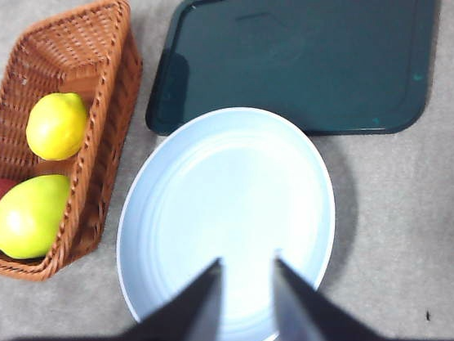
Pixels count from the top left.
If the gripper moved right, as seen from its wrist camera, would that carry it toward the lemon? Format: JSON Answer: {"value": "no"}
In the camera image, which side of the yellow-green fruit near [28, 216], right or left, is the one nearer the gripper? Format: JSON Answer: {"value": "right"}
If an object at the centre and the flat black tray near [308, 56] were listed from left to right, would the flat black tray near [308, 56] be listed before or after the centre object? Format: JSON Answer: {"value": "after"}
Because of the yellow-green fruit near [28, 216], which side of the frame is the safe lane, right or left? Format: JSON Answer: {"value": "right"}
